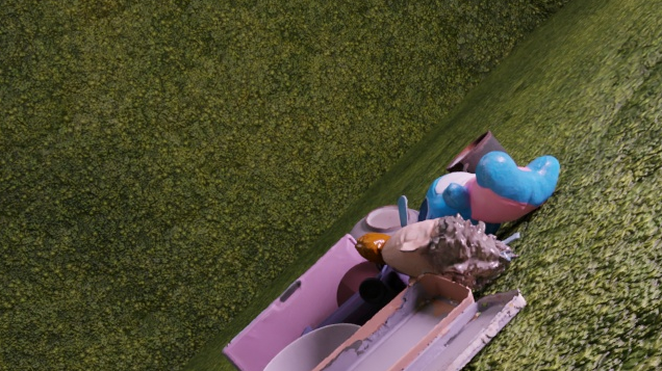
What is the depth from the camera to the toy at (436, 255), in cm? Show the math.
Edge pixels: (357, 238), (506, 267)
Physical size parallel to the image plane ≈ 16.0 cm
Apparent size = √((506 - 357)² + (267 - 238)²) = 152 px
Focal length ≈ 960 px
Distance = focal length × physical size / apparent size = 960 × 16.0 / 152 = 101.1 cm
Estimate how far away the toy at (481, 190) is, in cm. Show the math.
Edge pixels: (431, 183), (551, 195)
Physical size parallel to the image plane ≈ 14.8 cm
Apparent size = √((551 - 431)² + (195 - 183)²) = 121 px
Distance = focal length × physical size / apparent size = 960 × 14.8 / 121 = 117.4 cm
